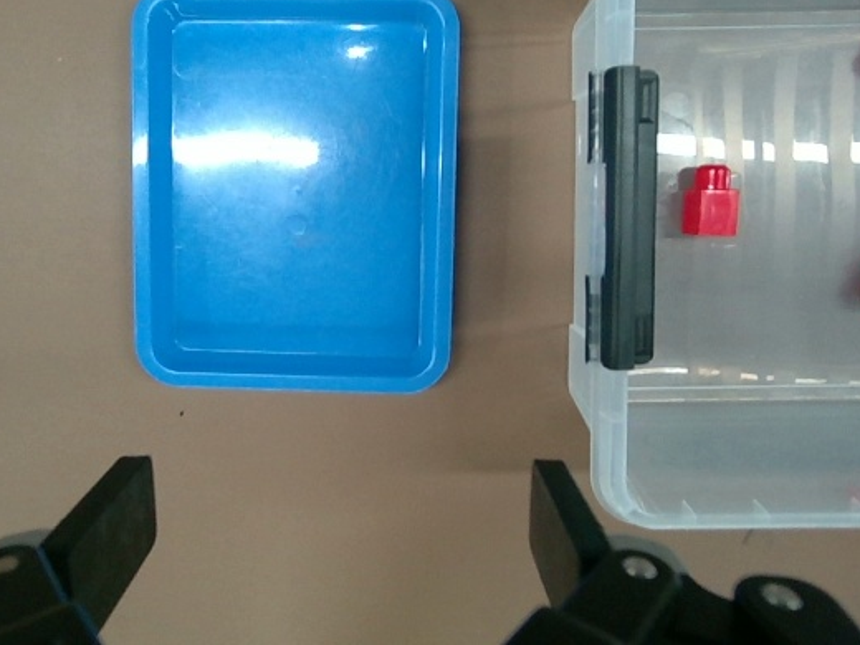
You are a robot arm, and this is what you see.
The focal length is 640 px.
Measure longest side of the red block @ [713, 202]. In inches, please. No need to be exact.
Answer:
I'd guess 2 inches.
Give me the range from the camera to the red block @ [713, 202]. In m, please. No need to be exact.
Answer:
0.50 meters from the camera.
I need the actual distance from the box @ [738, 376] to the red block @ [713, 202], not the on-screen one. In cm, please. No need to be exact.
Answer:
Roughly 16 centimeters in a straight line.
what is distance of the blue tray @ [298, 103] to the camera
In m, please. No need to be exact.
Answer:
Somewhere near 0.54 meters.
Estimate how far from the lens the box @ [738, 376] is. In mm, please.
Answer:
Estimated at 553 millimeters.
